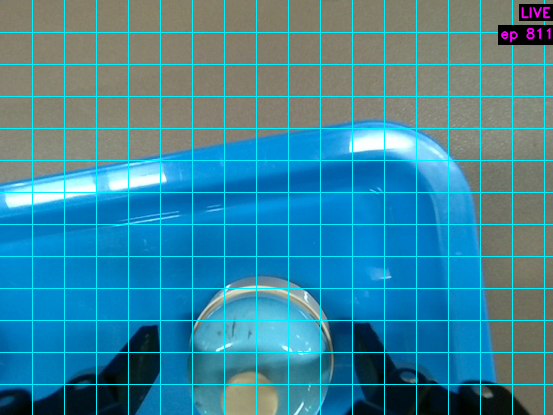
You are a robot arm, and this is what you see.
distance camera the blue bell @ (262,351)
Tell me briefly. About 122mm.
